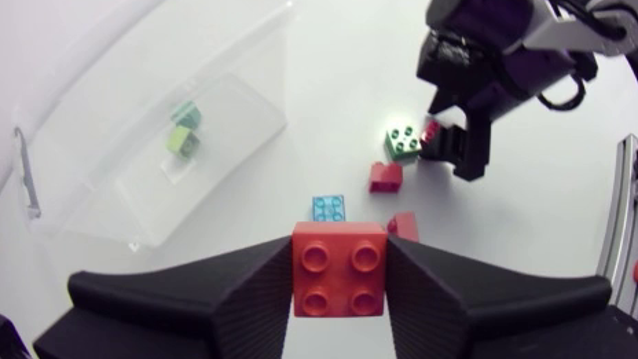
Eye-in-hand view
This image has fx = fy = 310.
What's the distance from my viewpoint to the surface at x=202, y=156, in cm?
about 28.0 cm
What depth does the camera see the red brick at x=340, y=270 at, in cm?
about 10.1 cm
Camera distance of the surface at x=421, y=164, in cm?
about 34.0 cm
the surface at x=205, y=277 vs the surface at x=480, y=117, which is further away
the surface at x=480, y=117
